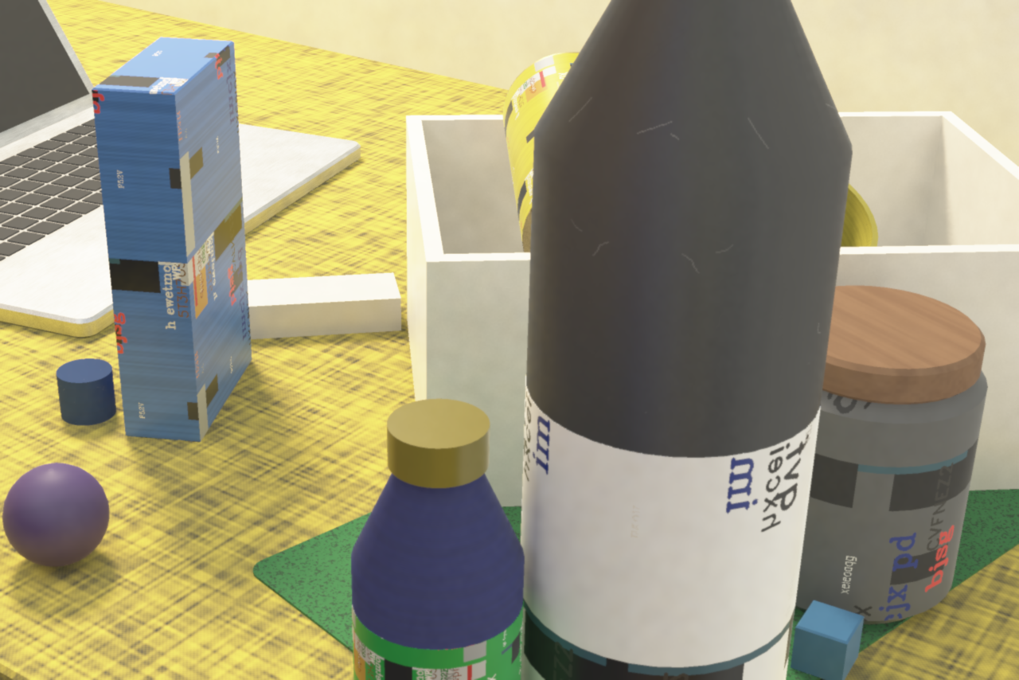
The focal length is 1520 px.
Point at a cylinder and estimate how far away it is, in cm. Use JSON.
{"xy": [86, 392], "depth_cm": 73.4}
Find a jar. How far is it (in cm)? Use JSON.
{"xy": [892, 454], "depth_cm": 56.7}
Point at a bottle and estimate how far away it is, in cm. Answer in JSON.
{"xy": [437, 556], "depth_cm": 43.6}
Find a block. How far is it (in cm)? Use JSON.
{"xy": [324, 306], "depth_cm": 83.3}
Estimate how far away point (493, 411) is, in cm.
66.0
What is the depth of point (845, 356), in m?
0.566
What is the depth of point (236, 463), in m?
0.712
